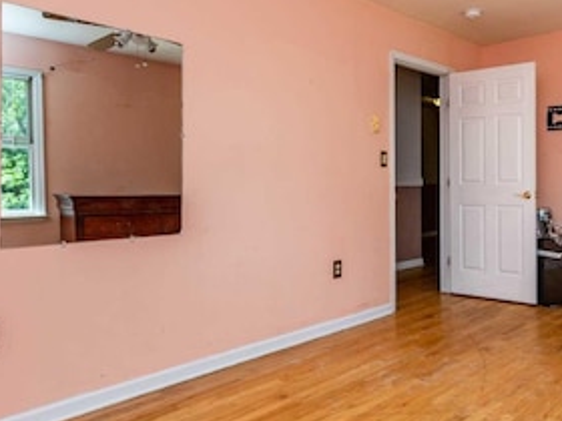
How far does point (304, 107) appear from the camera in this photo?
348 cm

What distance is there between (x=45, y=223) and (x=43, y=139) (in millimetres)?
365

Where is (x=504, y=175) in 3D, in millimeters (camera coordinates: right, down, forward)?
(1879, -292, 4092)

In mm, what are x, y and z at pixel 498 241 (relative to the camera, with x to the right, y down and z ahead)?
(1848, 266, 4167)

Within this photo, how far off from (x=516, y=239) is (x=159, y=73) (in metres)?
2.93

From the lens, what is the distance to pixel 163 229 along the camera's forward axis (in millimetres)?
2936

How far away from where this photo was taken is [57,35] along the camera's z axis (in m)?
2.59

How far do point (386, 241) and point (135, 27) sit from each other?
2282mm

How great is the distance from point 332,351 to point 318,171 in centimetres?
117

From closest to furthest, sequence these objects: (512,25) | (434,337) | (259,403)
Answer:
(259,403) < (434,337) < (512,25)

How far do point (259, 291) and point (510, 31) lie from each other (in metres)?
3.10

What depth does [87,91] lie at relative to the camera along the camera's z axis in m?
2.70

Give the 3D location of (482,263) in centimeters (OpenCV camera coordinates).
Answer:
(176, 46, 431)

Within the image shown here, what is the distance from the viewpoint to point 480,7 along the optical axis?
371 cm

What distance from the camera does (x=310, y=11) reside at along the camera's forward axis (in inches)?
137

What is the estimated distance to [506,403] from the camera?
2.33 m

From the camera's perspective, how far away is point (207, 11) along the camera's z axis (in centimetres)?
302

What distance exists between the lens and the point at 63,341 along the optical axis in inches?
105

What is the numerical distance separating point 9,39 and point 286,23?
150cm

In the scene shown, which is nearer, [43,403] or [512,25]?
[43,403]

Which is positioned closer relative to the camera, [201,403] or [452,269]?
[201,403]

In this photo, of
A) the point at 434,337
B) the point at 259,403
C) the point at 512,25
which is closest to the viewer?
the point at 259,403

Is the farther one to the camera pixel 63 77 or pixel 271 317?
pixel 271 317
